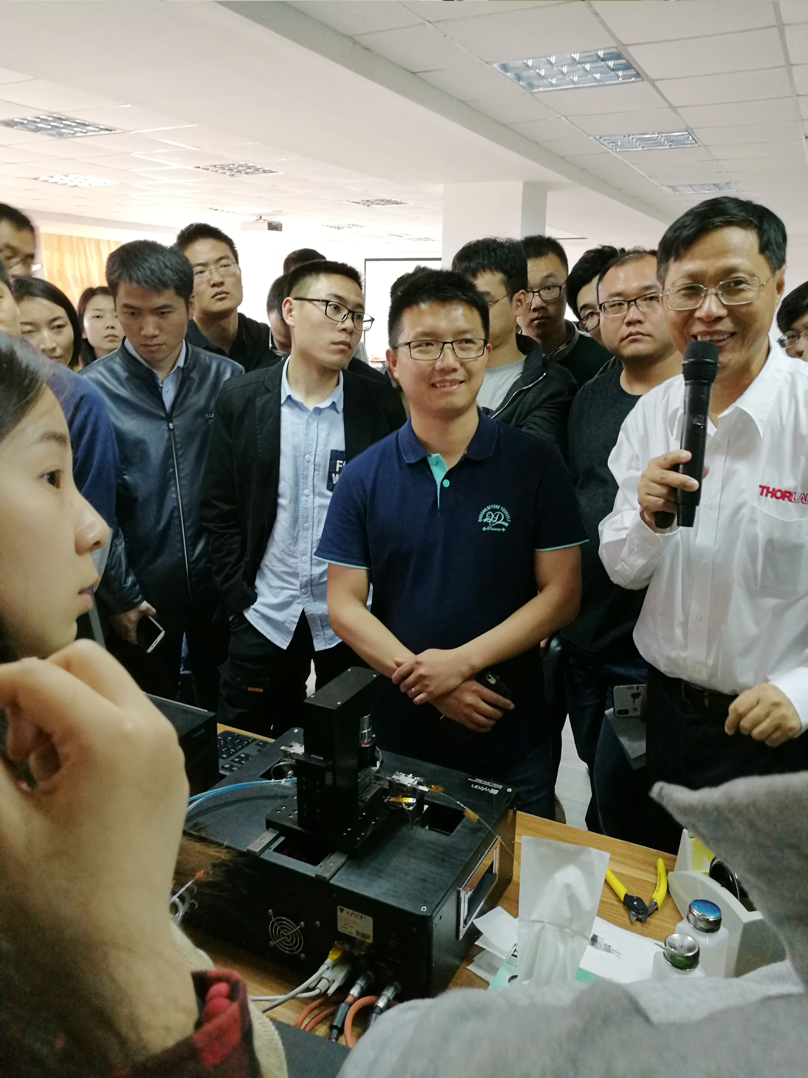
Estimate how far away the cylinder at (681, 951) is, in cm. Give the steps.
Opposite edges: (681, 933), (682, 970)
Physical size: about 4.3 cm
Size in the image = sqrt((682 - 681)^2 + (970 - 933)^2) = 37 px
Focal length: about 840 px
Distance from the camera = focal length * physical size / size in the image = 840 * 4.3 / 37 = 97.6 cm
